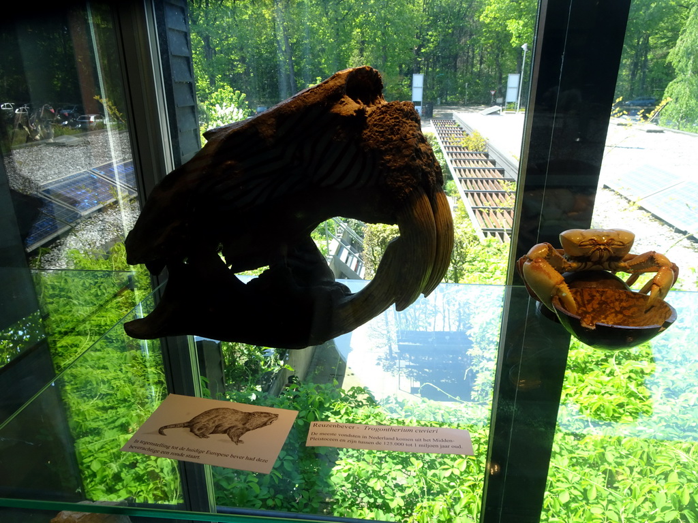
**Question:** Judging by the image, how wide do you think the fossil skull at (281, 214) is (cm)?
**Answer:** about 12.2 cm

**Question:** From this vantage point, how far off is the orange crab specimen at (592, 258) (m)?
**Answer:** about 0.432 m

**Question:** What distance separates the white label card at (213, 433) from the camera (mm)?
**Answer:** about 357 mm

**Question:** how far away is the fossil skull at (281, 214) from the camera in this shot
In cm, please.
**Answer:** about 37.6 cm

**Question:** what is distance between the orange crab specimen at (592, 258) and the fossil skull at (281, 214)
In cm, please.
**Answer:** about 20.0 cm

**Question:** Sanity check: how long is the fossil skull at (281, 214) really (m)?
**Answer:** about 0.185 m

